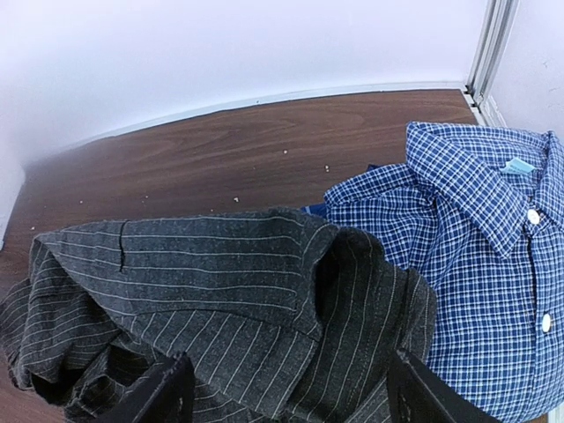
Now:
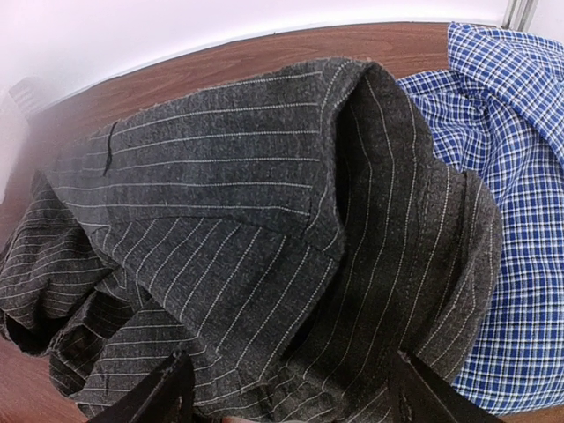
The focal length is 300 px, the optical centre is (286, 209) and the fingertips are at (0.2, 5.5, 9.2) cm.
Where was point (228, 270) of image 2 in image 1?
[241, 352]
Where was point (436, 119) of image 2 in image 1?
[392, 212]
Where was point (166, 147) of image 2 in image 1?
[177, 256]
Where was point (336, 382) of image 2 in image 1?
[317, 415]
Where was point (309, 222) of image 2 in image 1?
[296, 315]
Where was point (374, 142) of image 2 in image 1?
[341, 254]
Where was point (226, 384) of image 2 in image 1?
[237, 420]
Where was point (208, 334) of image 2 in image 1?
[231, 392]
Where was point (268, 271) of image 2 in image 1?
[270, 351]
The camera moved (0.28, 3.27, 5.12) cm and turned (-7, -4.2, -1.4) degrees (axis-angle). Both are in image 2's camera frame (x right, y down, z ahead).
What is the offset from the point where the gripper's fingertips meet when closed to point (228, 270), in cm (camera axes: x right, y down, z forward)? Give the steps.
Same point in image 1: (241, 352)
Lens distortion: too large to triangulate
Depth by eye ≈ 11.9 cm
Right of the camera = (x - centre x) × depth / focal length = (228 - 286) × 11.9 / 300 = -2.3 cm
Down from the camera = (y - centre y) × depth / focal length = (270 - 209) × 11.9 / 300 = 2.4 cm
Offset = (right, down, depth) - fingertips = (-2.3, 2.4, 11.9) - (0.2, 5.5, 9.2) = (-2.5, -3.1, 2.7) cm
If I closed now, would that point be between the fingertips? no
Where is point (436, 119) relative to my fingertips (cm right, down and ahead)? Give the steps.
Same point in image 1: (392, 212)
Lens distortion: too large to triangulate
Depth by eye ≈ 15.1 cm
Right of the camera ≈ 8.6 cm
Down from the camera ≈ -5.2 cm
Offset = (right, down, depth) - fingertips = (8.6, -5.2, 15.1) - (0.2, 5.5, 9.2) = (8.4, -10.7, 5.9) cm
If I closed now, would that point be between the fingertips? no
